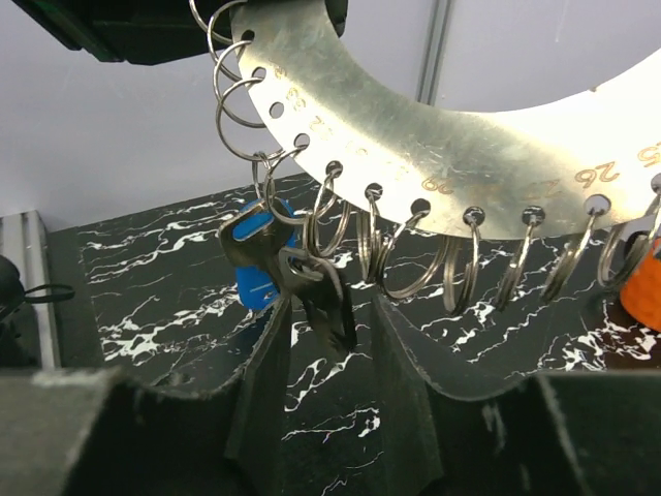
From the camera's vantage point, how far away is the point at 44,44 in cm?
48.4

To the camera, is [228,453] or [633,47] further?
[633,47]

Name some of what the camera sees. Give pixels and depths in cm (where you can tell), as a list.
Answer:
- plate (434, 134): 8.8 cm
- dark key (328, 305)

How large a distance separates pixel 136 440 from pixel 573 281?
593 mm

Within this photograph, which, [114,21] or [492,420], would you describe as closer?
[492,420]

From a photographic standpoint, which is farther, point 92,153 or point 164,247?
point 92,153

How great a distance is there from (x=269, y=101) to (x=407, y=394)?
79 mm

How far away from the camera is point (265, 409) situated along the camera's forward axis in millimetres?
92

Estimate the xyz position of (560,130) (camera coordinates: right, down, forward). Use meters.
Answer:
(0.044, -0.024, 0.079)

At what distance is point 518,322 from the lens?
1.531ft

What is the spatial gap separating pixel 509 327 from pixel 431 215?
42.2 centimetres

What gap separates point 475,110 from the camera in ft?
2.53

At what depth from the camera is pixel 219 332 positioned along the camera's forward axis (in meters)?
0.43

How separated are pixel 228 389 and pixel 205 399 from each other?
1.5 cm

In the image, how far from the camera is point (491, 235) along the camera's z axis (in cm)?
8.4

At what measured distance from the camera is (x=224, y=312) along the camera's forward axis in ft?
1.49

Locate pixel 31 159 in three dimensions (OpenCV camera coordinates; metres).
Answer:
(-0.413, -0.126, 0.545)

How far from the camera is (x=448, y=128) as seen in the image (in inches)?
3.41
